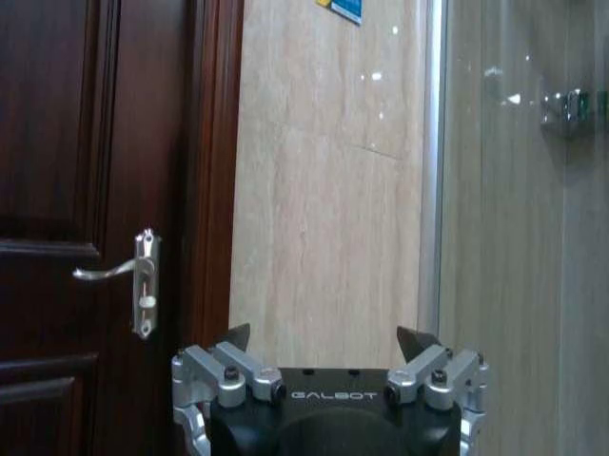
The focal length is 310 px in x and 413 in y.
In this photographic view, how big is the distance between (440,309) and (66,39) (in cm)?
83.4

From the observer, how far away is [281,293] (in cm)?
57.4

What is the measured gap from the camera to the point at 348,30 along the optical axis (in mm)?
673

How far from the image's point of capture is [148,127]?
21.55 inches

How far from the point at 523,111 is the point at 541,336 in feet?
1.941

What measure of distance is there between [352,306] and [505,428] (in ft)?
2.215

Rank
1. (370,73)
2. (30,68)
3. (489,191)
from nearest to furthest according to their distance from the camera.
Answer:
(30,68) < (370,73) < (489,191)

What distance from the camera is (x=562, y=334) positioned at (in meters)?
1.161

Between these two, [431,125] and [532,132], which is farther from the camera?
[532,132]

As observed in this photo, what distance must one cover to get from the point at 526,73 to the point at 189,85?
110.7cm

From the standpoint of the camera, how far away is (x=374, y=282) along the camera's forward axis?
68.6cm

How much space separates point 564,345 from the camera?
115.2 centimetres

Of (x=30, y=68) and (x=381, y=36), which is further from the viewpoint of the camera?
(x=381, y=36)

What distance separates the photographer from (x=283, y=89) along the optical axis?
589mm

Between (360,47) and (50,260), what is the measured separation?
2.153 feet

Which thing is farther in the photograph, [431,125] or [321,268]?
[431,125]

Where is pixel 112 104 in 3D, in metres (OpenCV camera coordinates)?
(-0.338, -0.163, 0.522)

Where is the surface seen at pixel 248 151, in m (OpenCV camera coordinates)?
(-0.111, -0.107, 0.552)

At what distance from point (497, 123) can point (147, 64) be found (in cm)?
96.1

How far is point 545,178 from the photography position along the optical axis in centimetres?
111.4

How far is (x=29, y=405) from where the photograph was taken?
18.26 inches

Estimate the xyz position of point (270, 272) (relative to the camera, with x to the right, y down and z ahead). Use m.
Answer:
(-0.073, 0.056, 0.564)

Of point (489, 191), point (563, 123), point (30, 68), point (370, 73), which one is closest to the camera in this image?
point (30, 68)
